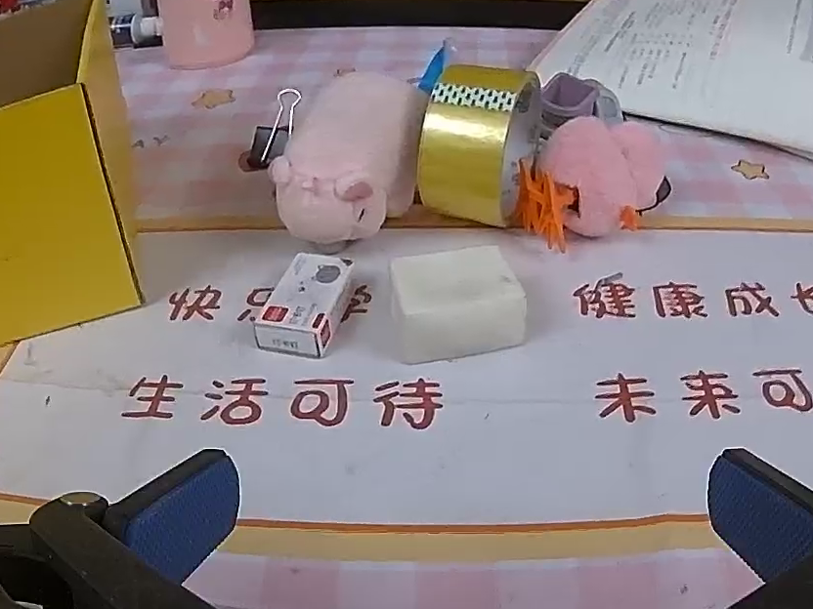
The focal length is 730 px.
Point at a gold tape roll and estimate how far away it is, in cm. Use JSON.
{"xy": [473, 147], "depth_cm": 34.6}
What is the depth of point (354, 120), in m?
0.350
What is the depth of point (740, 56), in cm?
49.8
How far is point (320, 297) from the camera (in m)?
0.320
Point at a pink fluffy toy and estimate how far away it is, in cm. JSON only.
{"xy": [595, 177], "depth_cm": 35.5}
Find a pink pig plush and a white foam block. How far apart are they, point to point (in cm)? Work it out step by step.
Pink pig plush: pixel (341, 172), depth: about 33.9 cm
White foam block: pixel (458, 304), depth: about 29.9 cm
Offset across the image: about 8.3 cm
Depth offset = 33.9 - 29.9 = 4.0 cm
Total distance = sqrt(offset across the image^2 + depth offset^2) = sqrt(8.3^2 + 4.0^2) = 9.2 cm
